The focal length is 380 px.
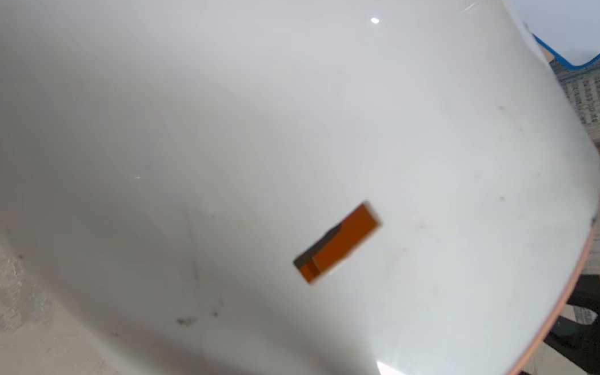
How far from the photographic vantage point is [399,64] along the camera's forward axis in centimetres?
9.1

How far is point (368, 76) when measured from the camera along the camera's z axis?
8.8cm

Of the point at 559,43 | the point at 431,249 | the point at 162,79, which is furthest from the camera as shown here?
the point at 559,43

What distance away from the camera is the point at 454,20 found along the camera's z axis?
100 millimetres

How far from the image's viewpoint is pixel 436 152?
0.096 metres

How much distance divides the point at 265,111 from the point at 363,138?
23 mm

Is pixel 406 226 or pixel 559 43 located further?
pixel 559 43

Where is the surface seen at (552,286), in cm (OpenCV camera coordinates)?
(6.4, 2.4, 10.4)

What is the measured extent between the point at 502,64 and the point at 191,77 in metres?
0.081

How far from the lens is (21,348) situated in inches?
9.17

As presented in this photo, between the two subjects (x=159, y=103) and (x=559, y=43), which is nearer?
(x=159, y=103)

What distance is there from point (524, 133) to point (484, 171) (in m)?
0.017

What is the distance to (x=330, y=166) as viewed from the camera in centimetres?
8.6

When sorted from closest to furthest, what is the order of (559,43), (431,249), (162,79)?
(162,79) < (431,249) < (559,43)

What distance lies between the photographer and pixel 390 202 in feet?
0.301

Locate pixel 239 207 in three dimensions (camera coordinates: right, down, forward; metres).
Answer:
(-0.013, 0.004, 0.081)

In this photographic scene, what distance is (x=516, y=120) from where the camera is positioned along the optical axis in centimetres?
10.9

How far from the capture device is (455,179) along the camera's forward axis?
98 millimetres

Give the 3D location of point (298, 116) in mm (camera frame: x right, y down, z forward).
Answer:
(-1, -14, 83)

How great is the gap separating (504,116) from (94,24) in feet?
0.321

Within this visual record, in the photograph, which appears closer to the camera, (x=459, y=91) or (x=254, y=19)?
(x=254, y=19)
